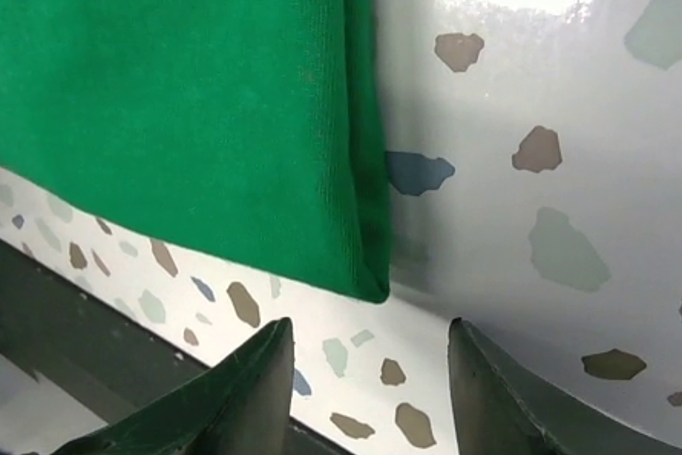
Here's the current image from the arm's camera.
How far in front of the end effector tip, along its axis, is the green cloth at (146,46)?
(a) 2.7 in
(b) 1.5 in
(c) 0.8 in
b
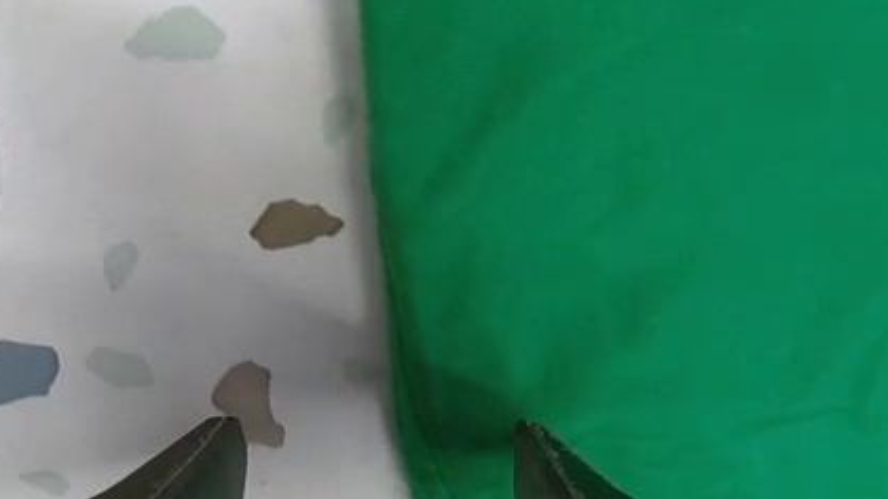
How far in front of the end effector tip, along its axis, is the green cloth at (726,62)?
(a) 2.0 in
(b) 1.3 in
a
